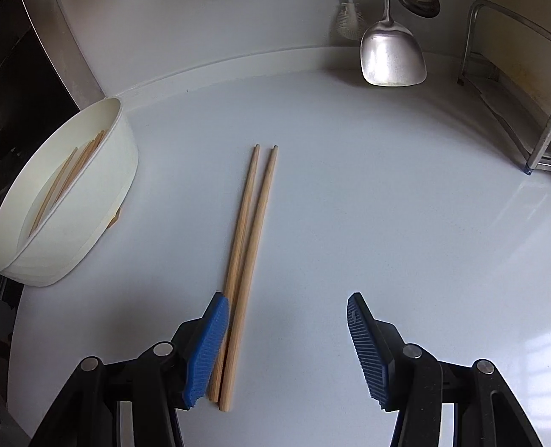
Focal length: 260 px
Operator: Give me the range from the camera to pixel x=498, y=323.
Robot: 126 millimeters
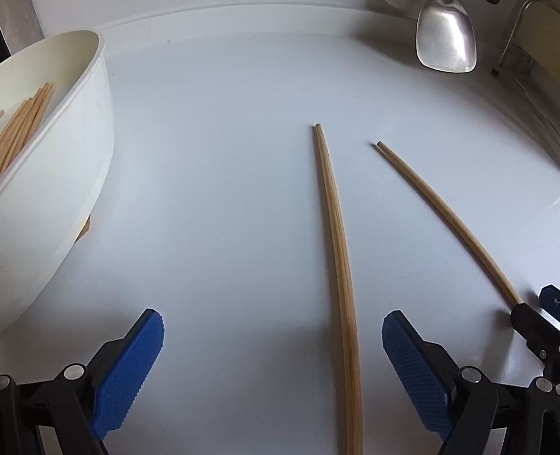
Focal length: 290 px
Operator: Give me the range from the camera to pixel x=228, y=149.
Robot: 193 millimeters
